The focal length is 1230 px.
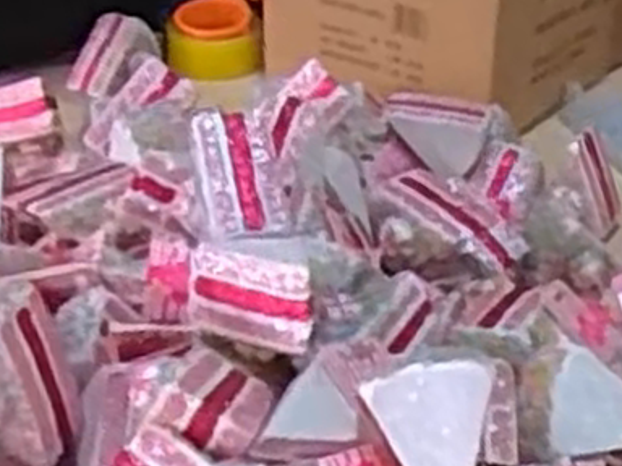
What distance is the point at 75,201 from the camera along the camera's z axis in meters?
0.87

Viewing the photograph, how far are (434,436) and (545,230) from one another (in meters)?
0.39

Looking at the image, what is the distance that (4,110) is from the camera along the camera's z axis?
1.16 meters

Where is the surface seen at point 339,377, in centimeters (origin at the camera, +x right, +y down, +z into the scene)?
(1.6, 8.0, 68.7)

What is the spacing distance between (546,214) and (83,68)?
0.55 meters

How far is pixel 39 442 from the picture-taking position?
67.4 centimetres

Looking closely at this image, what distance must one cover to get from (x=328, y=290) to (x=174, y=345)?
99mm

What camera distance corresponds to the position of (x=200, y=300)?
2.417ft

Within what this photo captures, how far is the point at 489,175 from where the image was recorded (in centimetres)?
106.4

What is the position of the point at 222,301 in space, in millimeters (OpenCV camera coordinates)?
(-49, 39, 722)

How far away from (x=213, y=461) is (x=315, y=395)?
8.2 centimetres

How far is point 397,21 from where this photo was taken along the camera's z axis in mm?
1155

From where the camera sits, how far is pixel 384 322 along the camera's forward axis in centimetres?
72.9

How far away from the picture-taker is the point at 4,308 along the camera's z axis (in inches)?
25.98

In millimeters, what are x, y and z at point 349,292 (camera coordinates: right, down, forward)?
(24, 36, 760)

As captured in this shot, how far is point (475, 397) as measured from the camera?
0.61 m
